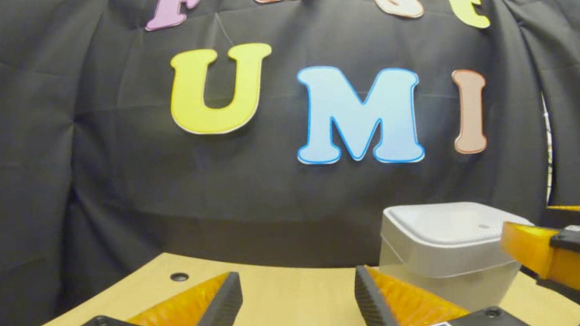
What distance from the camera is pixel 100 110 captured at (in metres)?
0.751

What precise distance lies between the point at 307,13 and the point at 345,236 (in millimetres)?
876

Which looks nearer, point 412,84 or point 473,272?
point 473,272

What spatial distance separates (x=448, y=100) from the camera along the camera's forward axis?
0.749 meters

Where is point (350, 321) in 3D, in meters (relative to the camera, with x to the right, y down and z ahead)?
(0.136, 0.410, 0.456)

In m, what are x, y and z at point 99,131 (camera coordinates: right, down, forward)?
(-0.724, -0.133, 0.756)

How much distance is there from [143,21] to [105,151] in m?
0.619

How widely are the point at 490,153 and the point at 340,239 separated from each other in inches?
27.48

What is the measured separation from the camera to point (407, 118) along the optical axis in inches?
29.44

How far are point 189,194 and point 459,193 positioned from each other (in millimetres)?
930

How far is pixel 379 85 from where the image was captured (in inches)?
29.36

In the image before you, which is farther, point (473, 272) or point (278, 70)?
point (278, 70)

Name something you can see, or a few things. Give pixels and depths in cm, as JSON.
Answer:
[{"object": "bin", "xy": [451, 250], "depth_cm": 24.2}]

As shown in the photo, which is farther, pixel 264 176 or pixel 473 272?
pixel 264 176

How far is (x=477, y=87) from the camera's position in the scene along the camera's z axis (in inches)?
29.49

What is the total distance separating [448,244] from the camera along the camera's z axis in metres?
0.247

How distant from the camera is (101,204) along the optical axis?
2.500ft

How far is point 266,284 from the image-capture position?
655 millimetres
